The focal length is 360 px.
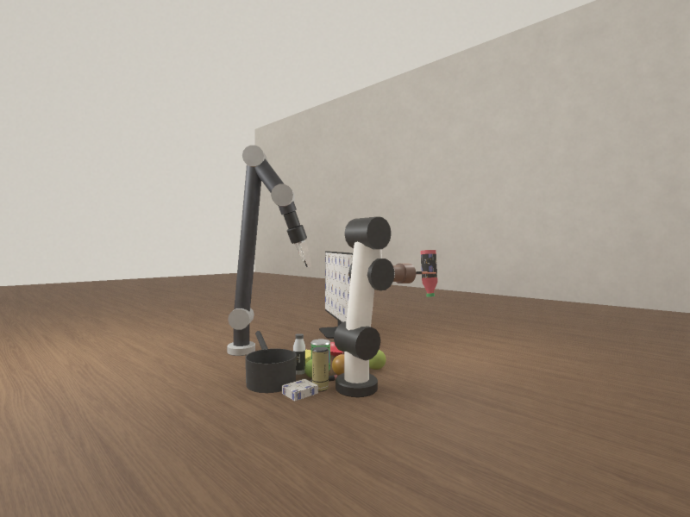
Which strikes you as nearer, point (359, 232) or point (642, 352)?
point (359, 232)

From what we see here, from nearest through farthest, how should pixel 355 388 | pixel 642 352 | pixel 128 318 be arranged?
pixel 355 388 → pixel 642 352 → pixel 128 318

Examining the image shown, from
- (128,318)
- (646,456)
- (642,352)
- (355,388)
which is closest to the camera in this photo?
(646,456)

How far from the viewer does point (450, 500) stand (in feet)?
2.184

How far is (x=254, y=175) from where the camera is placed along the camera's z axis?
1.523m

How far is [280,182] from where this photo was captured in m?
1.505

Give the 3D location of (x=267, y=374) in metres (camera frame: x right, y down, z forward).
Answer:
(-0.244, 0.367, 1.139)

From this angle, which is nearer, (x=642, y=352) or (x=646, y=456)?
(x=646, y=456)

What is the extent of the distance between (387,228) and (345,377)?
50.2 centimetres

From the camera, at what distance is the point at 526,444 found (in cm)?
85.7

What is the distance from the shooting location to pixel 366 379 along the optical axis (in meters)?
1.154

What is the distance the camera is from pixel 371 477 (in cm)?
72.8

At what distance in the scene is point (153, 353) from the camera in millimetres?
1548

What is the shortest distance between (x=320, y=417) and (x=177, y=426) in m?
0.369

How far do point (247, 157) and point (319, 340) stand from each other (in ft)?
2.665

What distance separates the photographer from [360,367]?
3.734ft

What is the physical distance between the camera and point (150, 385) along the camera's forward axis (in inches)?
47.15

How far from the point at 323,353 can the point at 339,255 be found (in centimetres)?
80.4

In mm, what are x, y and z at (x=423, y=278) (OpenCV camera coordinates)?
(300, 77, 1365)

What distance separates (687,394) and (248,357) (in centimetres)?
143.9

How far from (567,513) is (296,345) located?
2.937 feet

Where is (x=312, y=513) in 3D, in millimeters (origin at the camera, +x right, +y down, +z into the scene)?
(-57, 447, 629)
